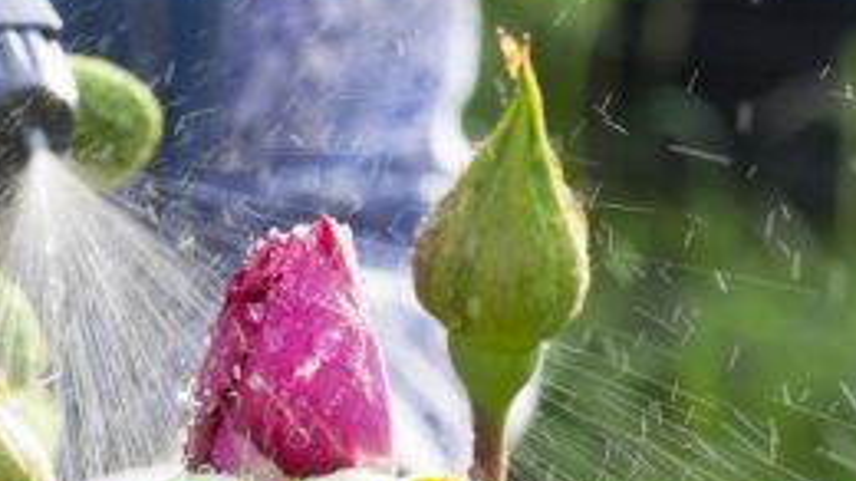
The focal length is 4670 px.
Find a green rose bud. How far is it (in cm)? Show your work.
Pixel: (505, 252)
Edges: (488, 413), (525, 47)
Size in pixels = √((525 - 488)² + (413 - 47)²) = 368 px
Physical size ≈ 4.7 cm
Depth = focal length · physical size / size in pixels = 4670 · 4.7 / 368 = 59.6 cm
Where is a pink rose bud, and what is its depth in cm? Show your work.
Pixel: (291, 367)
Edges: (274, 469), (314, 222)
Size in pixels = √((314 - 274)² + (469 - 222)²) = 250 px
Physical size ≈ 3.2 cm
Depth = focal length · physical size / size in pixels = 4670 · 3.2 / 250 = 59.8 cm
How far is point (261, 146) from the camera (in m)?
1.406
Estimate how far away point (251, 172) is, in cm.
138.6
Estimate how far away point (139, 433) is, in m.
1.015
